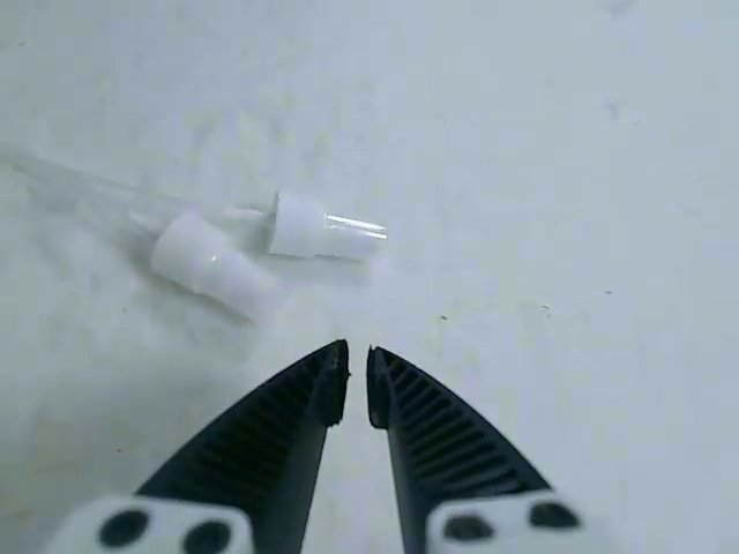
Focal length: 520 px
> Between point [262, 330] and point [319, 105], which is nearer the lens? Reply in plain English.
The nearer one is point [262, 330].
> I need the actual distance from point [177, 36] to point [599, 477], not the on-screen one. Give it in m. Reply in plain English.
It comes to 0.277 metres.
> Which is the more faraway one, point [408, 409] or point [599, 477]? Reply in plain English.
Point [599, 477] is farther.
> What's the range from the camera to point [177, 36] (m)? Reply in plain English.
Its depth is about 0.254 metres.
